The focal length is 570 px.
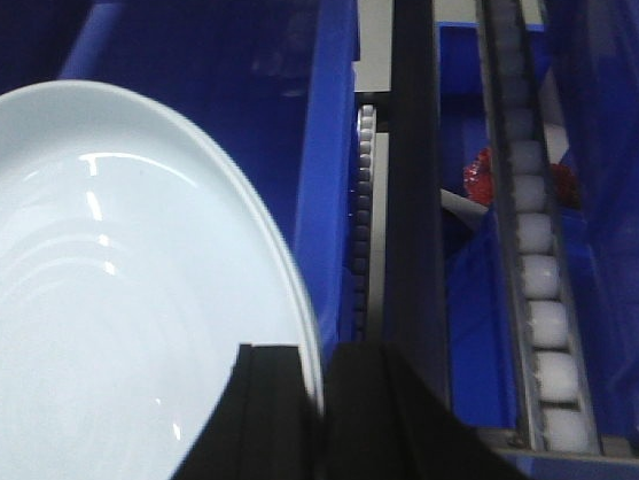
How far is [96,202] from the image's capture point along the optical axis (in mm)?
172

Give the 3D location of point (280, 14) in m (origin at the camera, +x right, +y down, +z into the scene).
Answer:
(-0.040, -0.234, 0.588)

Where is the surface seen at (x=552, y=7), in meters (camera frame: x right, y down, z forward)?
(0.206, -0.206, 0.508)

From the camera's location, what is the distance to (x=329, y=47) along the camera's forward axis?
278mm

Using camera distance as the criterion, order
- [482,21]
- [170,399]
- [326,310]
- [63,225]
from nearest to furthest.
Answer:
[170,399]
[63,225]
[326,310]
[482,21]

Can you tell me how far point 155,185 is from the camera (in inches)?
6.38

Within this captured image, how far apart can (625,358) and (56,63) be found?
1.852 ft

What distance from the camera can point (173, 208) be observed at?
160 mm

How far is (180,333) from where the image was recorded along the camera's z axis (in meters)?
0.157

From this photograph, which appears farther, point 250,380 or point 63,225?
point 63,225

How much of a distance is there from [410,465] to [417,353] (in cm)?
27.5

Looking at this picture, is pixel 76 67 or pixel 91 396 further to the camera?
pixel 76 67

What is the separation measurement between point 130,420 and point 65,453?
23 millimetres

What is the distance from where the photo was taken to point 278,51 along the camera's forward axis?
0.555 metres

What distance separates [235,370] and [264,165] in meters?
0.380

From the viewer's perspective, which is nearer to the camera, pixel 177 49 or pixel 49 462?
pixel 49 462

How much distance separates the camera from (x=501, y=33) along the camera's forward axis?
55.7 cm

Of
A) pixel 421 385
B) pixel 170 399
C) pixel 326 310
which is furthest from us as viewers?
pixel 326 310

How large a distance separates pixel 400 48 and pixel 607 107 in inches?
7.75

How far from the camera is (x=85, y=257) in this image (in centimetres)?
17.2

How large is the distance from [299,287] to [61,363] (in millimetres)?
92

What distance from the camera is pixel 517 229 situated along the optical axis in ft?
1.423

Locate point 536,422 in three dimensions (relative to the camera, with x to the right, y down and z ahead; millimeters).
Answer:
(133, 112, 356)
